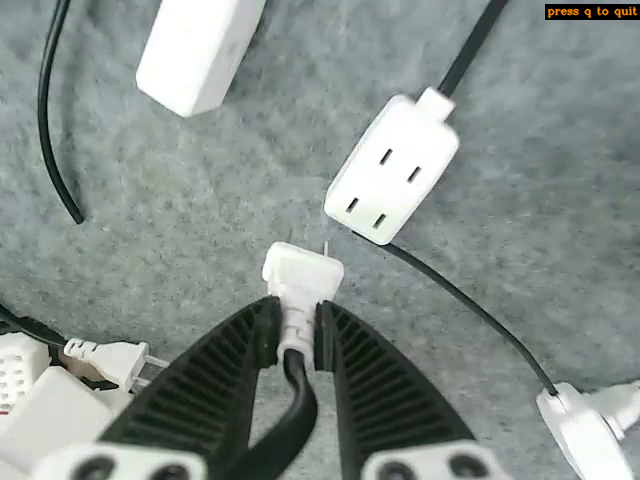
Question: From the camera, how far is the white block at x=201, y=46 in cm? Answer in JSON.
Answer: {"result_cm": 14.5}

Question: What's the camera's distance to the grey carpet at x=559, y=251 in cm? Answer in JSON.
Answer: {"result_cm": 20.1}

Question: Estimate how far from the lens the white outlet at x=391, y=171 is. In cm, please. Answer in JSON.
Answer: {"result_cm": 16.8}

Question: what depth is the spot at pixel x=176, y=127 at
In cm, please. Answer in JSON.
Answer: {"result_cm": 18.7}

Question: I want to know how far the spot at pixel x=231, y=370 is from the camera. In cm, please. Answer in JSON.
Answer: {"result_cm": 10.2}

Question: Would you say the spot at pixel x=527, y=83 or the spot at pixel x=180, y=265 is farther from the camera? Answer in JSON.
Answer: {"result": "spot at pixel x=180, y=265"}

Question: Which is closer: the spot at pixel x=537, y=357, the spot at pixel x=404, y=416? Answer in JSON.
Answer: {"result": "spot at pixel x=404, y=416"}

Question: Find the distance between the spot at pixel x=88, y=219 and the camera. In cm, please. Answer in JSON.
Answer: {"result_cm": 20.8}

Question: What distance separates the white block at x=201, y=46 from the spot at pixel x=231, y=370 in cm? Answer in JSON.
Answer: {"result_cm": 10.3}

